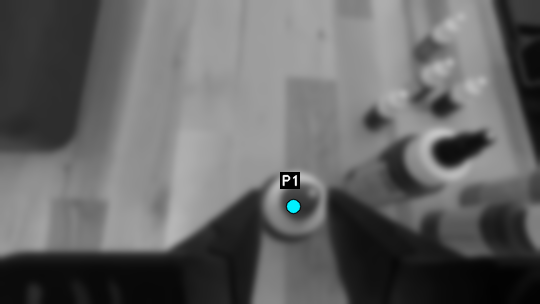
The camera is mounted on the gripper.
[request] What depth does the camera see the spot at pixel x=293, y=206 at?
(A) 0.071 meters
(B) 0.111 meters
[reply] B
